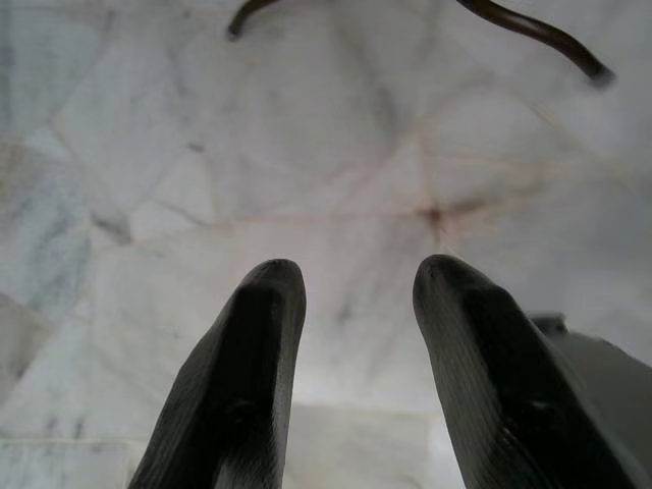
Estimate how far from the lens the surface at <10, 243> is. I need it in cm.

93.2 centimetres.

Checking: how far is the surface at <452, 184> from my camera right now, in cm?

68.3 centimetres.

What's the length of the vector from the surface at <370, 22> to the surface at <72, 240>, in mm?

766 millimetres.

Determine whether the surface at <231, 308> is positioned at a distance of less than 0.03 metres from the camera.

No.

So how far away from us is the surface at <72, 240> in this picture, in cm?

88.8 centimetres.

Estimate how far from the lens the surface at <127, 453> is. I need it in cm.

81.5 centimetres.

